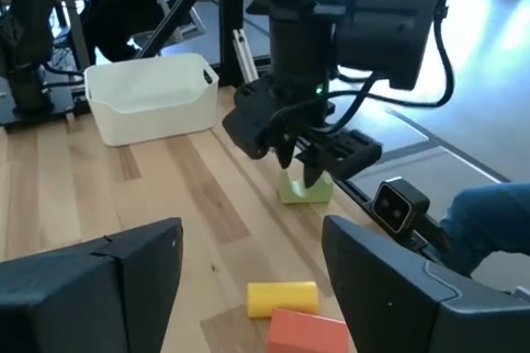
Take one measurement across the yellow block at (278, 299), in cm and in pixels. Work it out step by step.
Physical size ≈ 6.3 cm
Opposite edges: (246, 300), (318, 298)
Size in the image = sqrt((318 - 246)^2 + (300 - 298)^2) = 72 px
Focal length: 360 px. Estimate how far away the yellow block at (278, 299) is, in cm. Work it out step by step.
Depth = focal length * physical size / size in the image = 360 * 6.3 / 72 = 31.5 cm
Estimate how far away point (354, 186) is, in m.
0.466
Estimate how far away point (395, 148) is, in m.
2.128
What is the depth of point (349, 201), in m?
0.444
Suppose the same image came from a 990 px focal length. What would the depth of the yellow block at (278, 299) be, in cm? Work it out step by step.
Depth = focal length * physical size / size in the image = 990 * 6.3 / 72 = 86.6 cm
